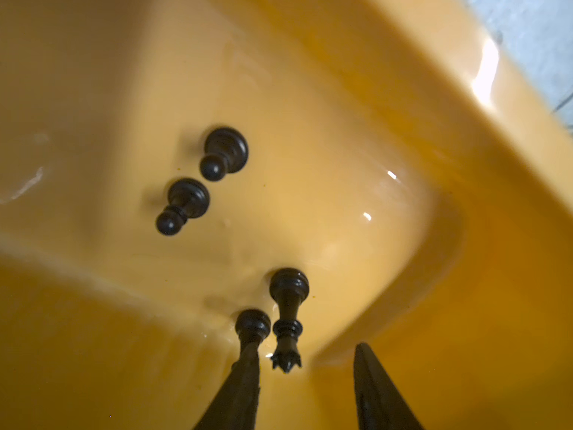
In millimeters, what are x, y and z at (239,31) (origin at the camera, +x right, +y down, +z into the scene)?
(-14, -53, 79)

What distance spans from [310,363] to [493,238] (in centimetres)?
12.3

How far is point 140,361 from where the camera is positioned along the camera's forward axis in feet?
0.415

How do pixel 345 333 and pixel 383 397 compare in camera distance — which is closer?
pixel 383 397

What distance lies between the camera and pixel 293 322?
0.343ft

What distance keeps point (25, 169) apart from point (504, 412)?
201 millimetres

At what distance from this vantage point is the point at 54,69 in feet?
0.292

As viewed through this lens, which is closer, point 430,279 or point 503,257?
point 503,257

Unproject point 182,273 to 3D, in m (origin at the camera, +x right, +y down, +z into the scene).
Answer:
(-0.052, 0.027, 0.130)

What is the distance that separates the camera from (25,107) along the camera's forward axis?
9.6 cm

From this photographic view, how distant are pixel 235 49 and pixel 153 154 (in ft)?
0.159

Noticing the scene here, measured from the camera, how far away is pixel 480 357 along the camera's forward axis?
0.096 metres

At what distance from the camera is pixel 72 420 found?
104mm

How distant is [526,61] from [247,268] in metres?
0.134

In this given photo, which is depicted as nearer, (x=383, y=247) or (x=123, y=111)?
(x=123, y=111)

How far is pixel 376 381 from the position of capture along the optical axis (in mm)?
72

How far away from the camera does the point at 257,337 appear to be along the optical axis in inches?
5.29

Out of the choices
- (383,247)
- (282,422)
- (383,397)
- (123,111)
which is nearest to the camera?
(383,397)

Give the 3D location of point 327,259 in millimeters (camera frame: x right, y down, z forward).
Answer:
(21, 20, 121)

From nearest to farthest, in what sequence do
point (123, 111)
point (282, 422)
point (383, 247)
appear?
point (123, 111) < point (383, 247) < point (282, 422)

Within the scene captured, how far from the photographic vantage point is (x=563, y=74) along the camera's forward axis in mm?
80

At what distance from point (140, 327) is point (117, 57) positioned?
0.375 feet

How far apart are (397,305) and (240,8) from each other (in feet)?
0.458
